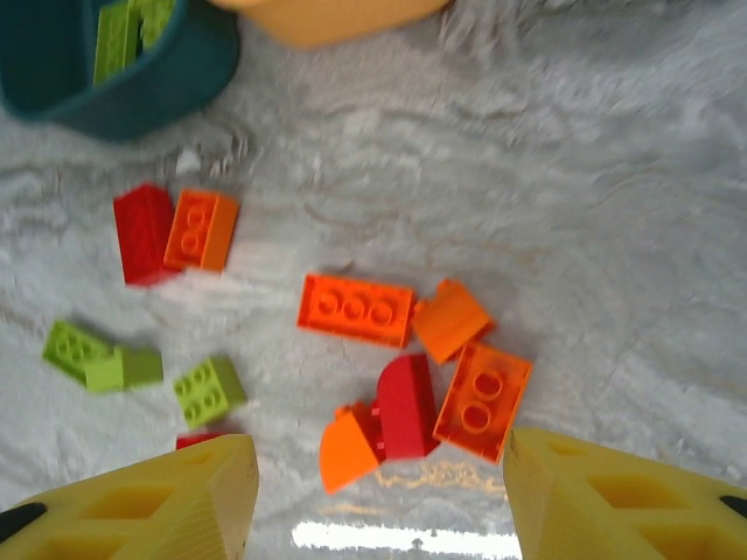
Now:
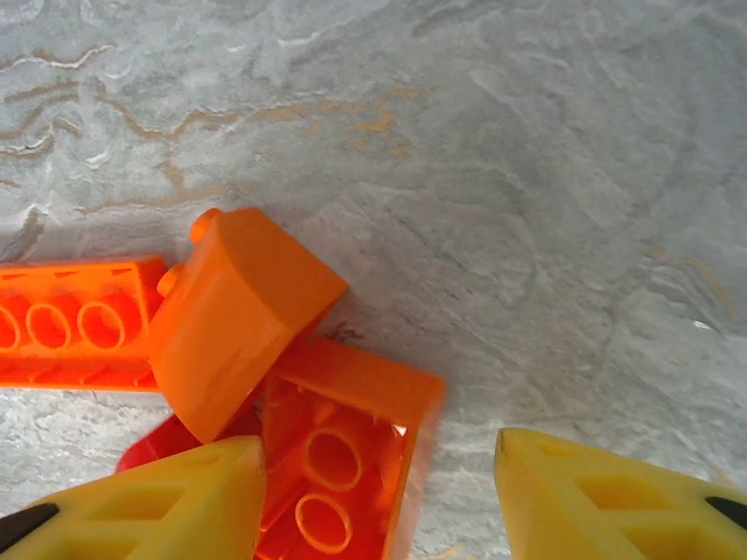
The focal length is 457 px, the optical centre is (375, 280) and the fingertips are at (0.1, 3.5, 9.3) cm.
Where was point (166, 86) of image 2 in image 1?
[438, 225]
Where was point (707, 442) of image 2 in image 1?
[656, 433]
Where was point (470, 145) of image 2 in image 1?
[564, 275]
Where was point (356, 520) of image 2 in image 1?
[493, 416]
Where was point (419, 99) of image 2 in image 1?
[547, 254]
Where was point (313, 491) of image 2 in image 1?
[473, 401]
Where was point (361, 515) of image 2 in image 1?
[495, 414]
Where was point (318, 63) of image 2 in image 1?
[507, 231]
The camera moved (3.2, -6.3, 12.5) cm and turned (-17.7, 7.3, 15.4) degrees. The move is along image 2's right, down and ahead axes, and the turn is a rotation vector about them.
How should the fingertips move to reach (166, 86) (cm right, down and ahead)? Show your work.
Match in image 1: (438, 225)
Lens distortion: small
Corrected for the turn = (438, 225) rotated by (17.7, -7.3, -15.4) degrees = (344, 65)
Disparity in x = 344 - 166 = 178 px
Pixels from centre = 344 - 375 = -31 px
Depth = (focal length · move right - pixels from centre · move ahead) / disparity = (457 · 3.2 - (-31) · 12.5) / 178 = (1462.4 - (-387.5)) / 178 = 1849.9 / 178 = 10.4 cm
Right of the camera = (x - centre x) · depth / focal length = (166 - 375) · 10.4 / 457 = -4.8 cm
Down from the camera = (y - centre y) · depth / focal length = (86 - 280) · 10.4 / 457 = -4.4 cm
From the fingertips = (right, down, depth) - fingertips = (-4.8, -4.4, 10.4) - (0.1, 3.5, 9.3) = (-4.9, -7.9, 1.1) cm
Would the fingertips close on that exact spot? no
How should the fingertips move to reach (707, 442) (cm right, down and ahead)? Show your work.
Match in image 1: (656, 433)
Lens distortion: small
Corrected for the turn = (656, 433) rotated by (17.7, -7.3, -15.4) degrees = (584, 219)
Disparity in y = 219 - 442 = -223 px
Pixels from centre = 219 - 280 = -61 px
Depth = (focal length · move down - pixels from centre · move ahead) / disparity = (457 · (-6.3) - (-61) · 12.5) / (-223) = (-2879.1 - (-762.5)) / (-223) = -2116.6 / (-223) = 9.5 cm
Right of the camera = (x - centre x) · depth / focal length = (707 - 375) · 9.5 / 457 = 6.9 cm
Down from the camera = (y - centre y) · depth / focal length = (442 - 280) · 9.5 / 457 = 3.4 cm
From the fingertips = (right, down, depth) - fingertips = (6.9, 3.4, 9.5) - (0.1, 3.5, 9.3) = (6.8, -0.1, 0.2) cm
Would the fingertips close on that exact spot? no
